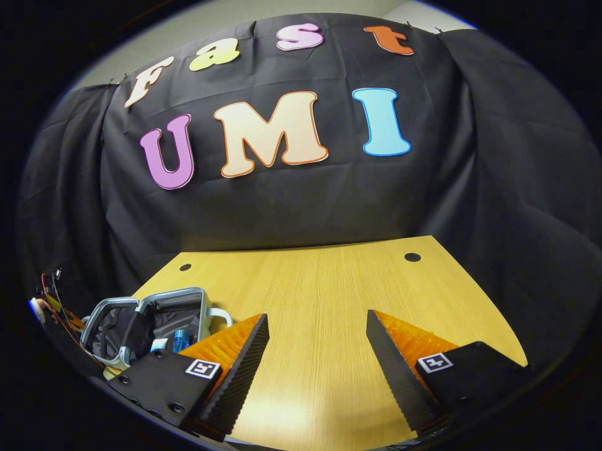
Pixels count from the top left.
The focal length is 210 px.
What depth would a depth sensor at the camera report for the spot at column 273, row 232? Looks like 763 mm.
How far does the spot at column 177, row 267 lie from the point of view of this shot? The camera is 762 mm from the spot at column 177, row 267.
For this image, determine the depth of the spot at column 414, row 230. The spot at column 414, row 230 sits about 719 mm away.
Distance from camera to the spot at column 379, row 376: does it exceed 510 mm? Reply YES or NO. NO
